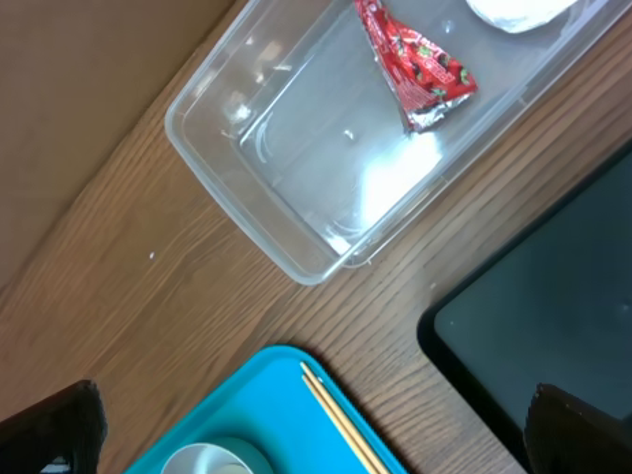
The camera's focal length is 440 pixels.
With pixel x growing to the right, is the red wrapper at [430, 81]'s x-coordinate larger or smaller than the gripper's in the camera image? larger
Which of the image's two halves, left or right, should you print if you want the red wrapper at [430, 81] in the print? right
